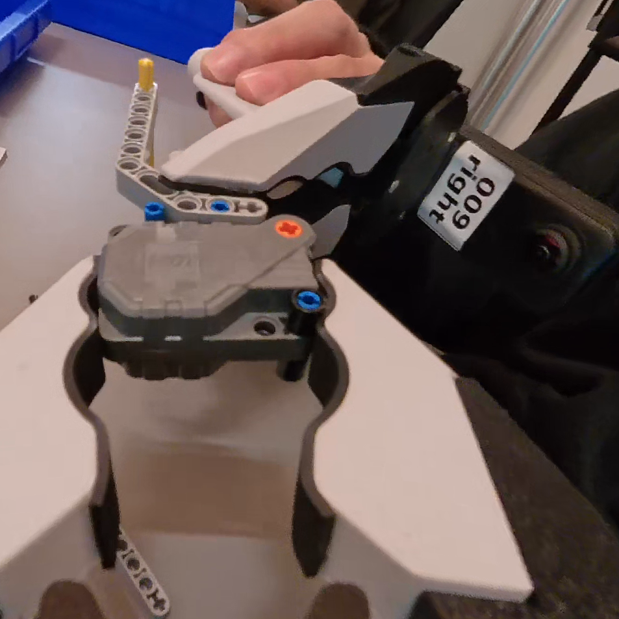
[request] Roughly how far is the spot at (14, 15) from the spot at (412, 471) in the actual scene? Measure in centimetres. Format: JSON
[reply] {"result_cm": 50.6}
[request] Distance, the spot at (157, 404) to the spot at (379, 517)? Measure in centimetres. Format: JSON
[reply] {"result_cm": 19.0}
[request] i need the depth for the spot at (412, 471)
Measure in centimetres. Format: JSON
[reply] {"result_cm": 8.0}
[request] what depth is the spot at (14, 15) at
Measure in centimetres. Format: JSON
[reply] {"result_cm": 40.9}
[request] Estimate depth: the spot at (157, 404). Measure in centimetres. Format: JSON
[reply] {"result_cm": 24.2}
[request] What's the distance from my viewpoint to the spot at (180, 330)? Measure in centimetres. Format: JSON
[reply] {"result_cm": 10.5}
[request] Quick check: how far is the spot at (514, 458) from the spot at (180, 330)? Measure in centimetres. Format: JSON
[reply] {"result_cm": 6.2}
[request] Which is at less depth: the spot at (297, 113) or the spot at (379, 517)? Format: JSON
[reply] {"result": "spot at (379, 517)"}
